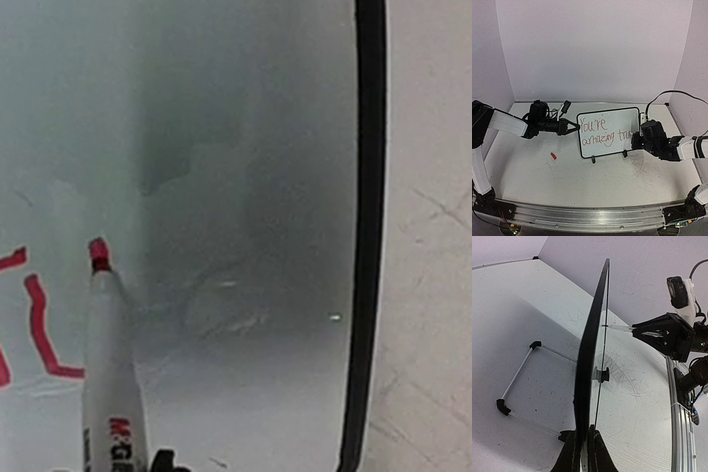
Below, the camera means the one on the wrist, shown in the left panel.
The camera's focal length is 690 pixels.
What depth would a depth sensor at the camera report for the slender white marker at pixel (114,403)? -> Maybe 4.2 in.
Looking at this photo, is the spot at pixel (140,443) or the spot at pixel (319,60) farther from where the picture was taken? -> Looks like the spot at pixel (319,60).
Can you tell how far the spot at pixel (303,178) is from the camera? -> About 5.3 in.
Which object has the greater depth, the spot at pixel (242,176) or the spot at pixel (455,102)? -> I'd go with the spot at pixel (455,102).
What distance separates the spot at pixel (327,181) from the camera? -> 5.3 in, roughly.
